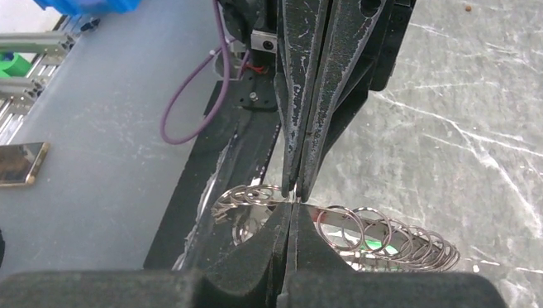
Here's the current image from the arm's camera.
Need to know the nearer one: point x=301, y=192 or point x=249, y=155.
point x=301, y=192
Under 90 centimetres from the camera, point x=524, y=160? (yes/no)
yes
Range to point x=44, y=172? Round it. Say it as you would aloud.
sixty-one centimetres
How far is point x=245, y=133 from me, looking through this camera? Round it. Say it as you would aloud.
fifty-one centimetres
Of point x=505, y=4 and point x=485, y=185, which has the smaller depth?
point x=485, y=185
